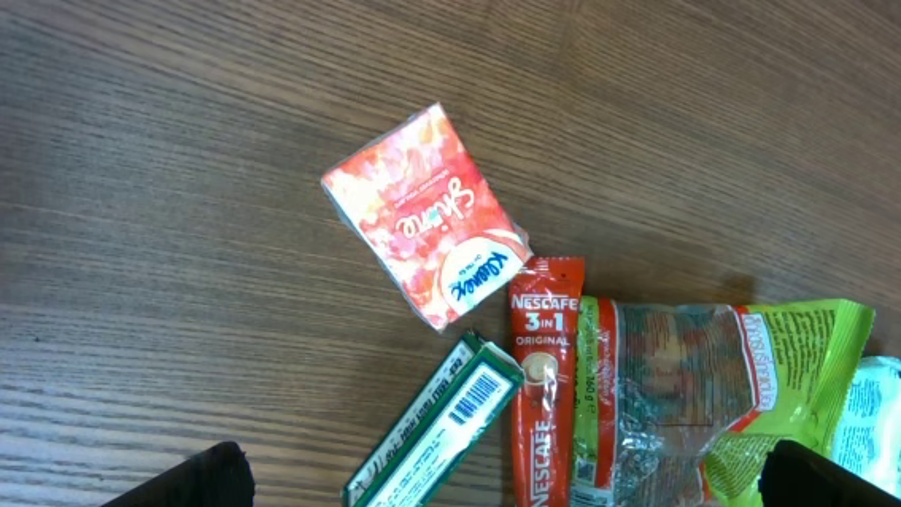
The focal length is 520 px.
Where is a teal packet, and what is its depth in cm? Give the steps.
Pixel: (474, 382)
Opposite edges: (395, 426), (451, 471)
Span in pixels = sqrt((451 - 395)^2 + (471 - 426)^2) = 72 px
Real span: about 3.1 cm
Depth = focal length * real span / span in pixels = 520 * 3.1 / 72 = 22.4 cm
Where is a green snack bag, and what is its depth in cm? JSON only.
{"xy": [806, 336], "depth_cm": 25.9}
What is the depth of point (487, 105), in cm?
22.3
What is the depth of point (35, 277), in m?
0.18
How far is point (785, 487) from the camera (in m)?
0.09
